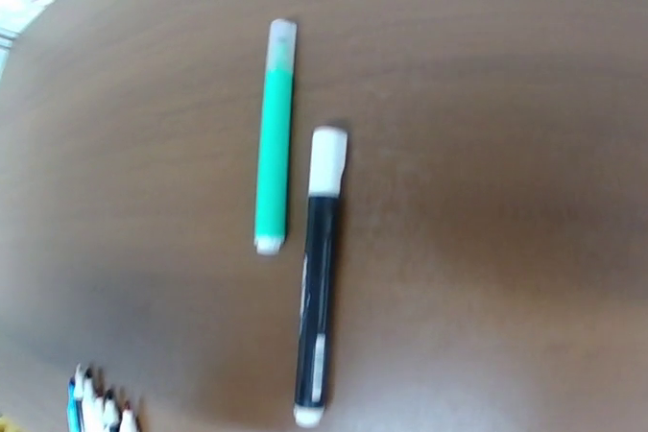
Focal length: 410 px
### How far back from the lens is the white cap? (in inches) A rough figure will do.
7

